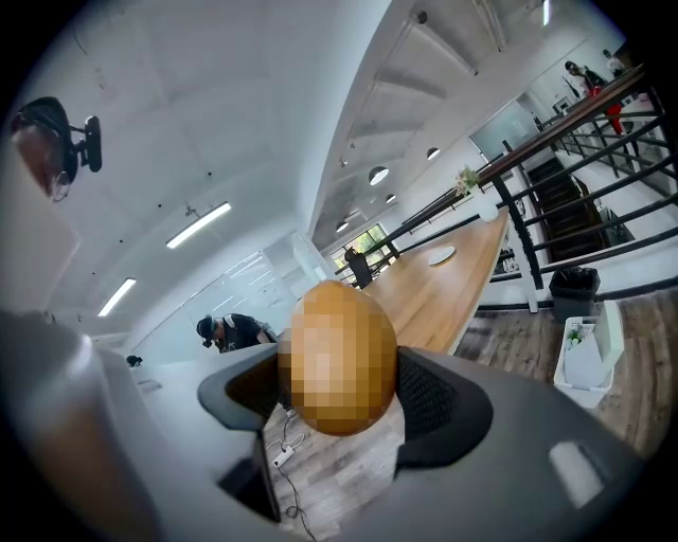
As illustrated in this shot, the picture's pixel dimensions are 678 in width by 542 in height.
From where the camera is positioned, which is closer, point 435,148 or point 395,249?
point 395,249

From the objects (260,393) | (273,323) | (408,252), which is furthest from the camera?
(273,323)

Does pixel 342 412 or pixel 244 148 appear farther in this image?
pixel 244 148

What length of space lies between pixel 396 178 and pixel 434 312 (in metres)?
7.189

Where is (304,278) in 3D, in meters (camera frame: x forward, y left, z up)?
(3.828, 0.878, -0.248)

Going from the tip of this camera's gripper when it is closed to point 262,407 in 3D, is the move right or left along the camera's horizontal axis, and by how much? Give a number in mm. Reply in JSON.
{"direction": "left", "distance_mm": 40}

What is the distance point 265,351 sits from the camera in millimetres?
88

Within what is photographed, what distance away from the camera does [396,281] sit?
945 millimetres

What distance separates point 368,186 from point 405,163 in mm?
1775

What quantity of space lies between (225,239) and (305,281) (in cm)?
215.2

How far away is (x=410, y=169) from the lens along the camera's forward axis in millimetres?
5328

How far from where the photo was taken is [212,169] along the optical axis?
2071mm

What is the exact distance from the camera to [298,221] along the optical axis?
12.343 ft

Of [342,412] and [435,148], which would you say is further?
[435,148]

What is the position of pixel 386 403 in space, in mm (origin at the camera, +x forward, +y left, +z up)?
(85, -30, -90)

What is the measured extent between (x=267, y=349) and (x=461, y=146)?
618.1cm

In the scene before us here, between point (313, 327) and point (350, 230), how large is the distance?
6753 millimetres

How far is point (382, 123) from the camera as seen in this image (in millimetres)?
3264

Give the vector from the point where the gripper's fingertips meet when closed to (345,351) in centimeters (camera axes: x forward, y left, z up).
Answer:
(-2.1, -1.0, 0.5)

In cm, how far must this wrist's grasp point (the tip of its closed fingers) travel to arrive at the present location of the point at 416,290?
63.8

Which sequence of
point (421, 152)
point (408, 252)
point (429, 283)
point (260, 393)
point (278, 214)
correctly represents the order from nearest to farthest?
point (260, 393)
point (429, 283)
point (408, 252)
point (278, 214)
point (421, 152)

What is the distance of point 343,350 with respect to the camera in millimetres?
86

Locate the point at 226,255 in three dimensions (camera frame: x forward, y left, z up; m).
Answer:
(3.162, 2.587, 0.297)

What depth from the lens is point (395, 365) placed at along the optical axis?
0.097 m

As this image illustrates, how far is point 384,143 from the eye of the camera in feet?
13.376

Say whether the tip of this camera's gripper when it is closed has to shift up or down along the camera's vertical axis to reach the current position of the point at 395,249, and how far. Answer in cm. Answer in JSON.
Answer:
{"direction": "up", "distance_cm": 28.6}

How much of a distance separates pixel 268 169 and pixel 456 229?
132.82 inches
